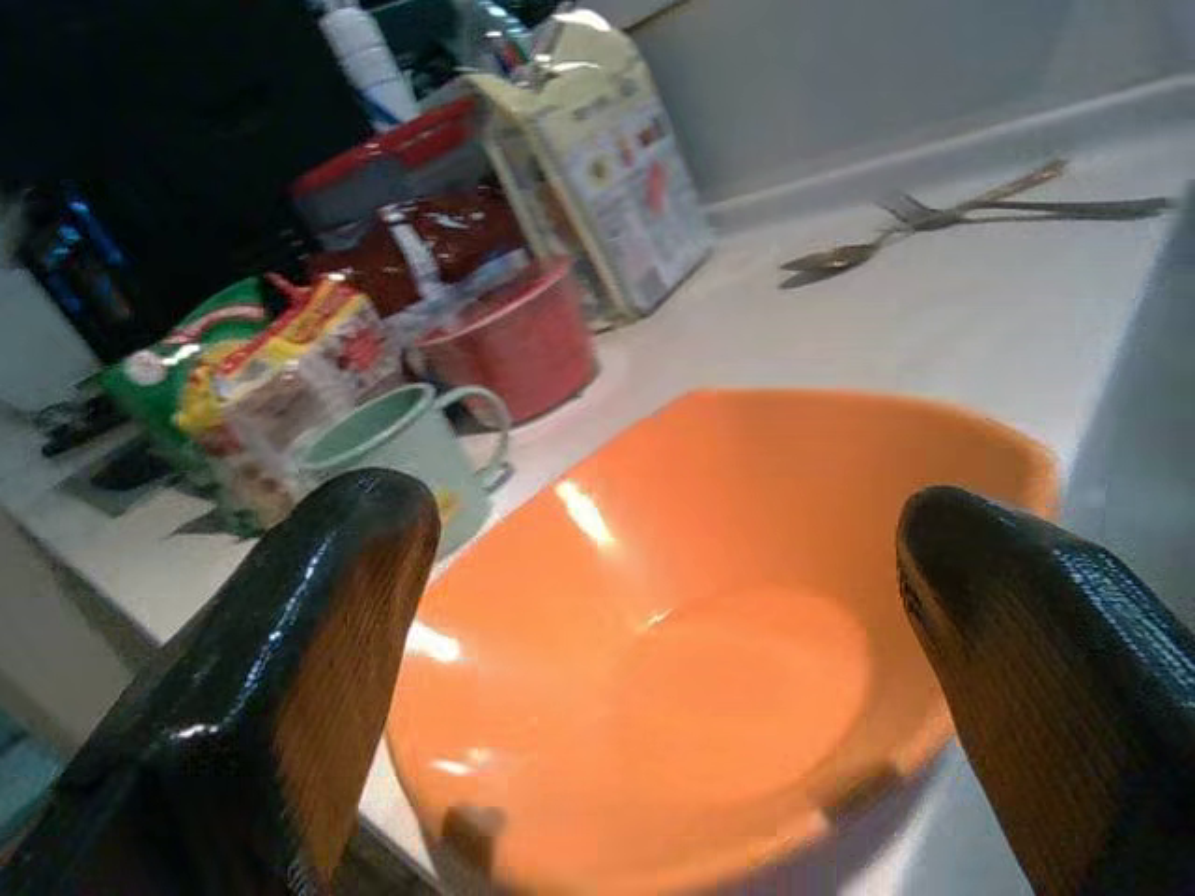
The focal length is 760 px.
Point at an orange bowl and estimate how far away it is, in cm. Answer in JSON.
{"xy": [712, 635], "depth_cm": 26.7}
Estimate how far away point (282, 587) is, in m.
0.068
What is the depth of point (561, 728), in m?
0.247
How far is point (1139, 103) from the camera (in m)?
0.449
